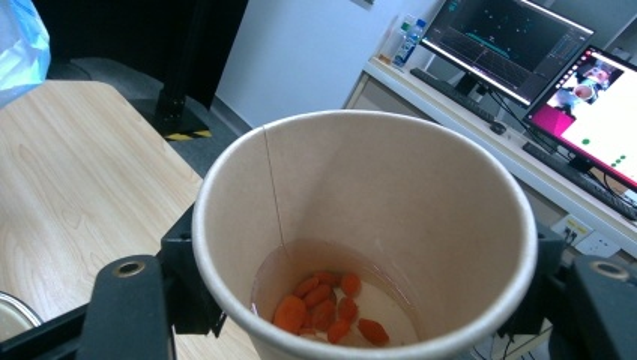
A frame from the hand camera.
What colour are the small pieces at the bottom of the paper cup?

Orange-red.

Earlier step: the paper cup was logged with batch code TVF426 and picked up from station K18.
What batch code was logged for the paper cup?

The paper cup was logged with batch code TVF426.

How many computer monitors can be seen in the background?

Two monitors.

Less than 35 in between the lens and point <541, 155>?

no

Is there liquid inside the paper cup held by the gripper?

Yes, there is.

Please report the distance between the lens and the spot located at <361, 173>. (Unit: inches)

The depth is 4.5 in.

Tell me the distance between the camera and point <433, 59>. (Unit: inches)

The camera is 73.7 in from point <433, 59>.

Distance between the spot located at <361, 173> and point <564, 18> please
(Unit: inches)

66.6 in

